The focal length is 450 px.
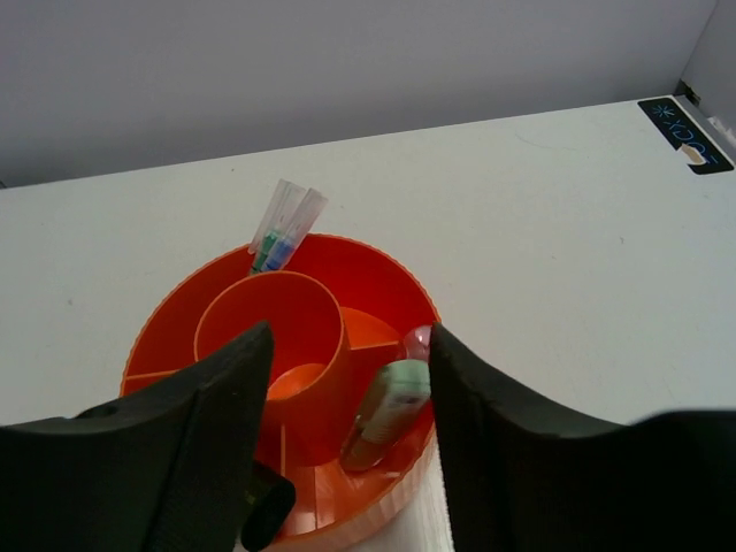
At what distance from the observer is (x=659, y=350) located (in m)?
0.290

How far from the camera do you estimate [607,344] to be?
296mm

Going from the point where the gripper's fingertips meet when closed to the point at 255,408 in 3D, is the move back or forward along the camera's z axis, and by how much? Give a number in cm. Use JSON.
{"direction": "back", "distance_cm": 2.1}

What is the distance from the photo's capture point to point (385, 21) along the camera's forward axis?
0.399 meters

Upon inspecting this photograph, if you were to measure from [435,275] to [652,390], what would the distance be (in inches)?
6.24

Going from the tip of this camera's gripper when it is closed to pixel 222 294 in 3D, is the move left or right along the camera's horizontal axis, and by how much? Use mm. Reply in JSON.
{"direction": "left", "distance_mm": 57}

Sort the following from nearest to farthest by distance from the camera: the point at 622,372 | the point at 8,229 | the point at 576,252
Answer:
1. the point at 622,372
2. the point at 576,252
3. the point at 8,229

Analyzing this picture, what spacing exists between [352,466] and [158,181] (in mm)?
348

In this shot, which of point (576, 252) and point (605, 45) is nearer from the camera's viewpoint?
point (576, 252)

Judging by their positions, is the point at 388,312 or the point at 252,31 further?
the point at 252,31

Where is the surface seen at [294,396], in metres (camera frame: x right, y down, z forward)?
(-0.027, 0.042, 0.167)

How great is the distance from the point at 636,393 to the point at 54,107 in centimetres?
54.2

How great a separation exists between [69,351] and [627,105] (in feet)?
1.776

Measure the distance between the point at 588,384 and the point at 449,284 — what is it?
0.114 metres

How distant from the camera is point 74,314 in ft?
1.138

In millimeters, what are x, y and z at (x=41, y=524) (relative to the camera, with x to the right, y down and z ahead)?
(-36, 27, 49)

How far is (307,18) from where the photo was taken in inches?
15.36

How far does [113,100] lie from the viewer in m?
0.426

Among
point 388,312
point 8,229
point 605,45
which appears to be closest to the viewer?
point 388,312

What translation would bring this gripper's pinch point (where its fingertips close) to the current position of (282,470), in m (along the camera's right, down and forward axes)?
(-0.026, 0.053, 0.017)

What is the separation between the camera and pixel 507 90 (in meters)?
0.465

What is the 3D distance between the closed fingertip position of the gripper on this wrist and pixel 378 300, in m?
0.104

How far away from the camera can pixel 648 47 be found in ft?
1.468

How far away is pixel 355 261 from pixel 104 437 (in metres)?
0.191

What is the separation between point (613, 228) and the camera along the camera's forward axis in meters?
0.353

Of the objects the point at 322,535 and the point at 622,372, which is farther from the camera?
the point at 622,372

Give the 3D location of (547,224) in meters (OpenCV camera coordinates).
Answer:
(0.144, -0.047, 0.360)
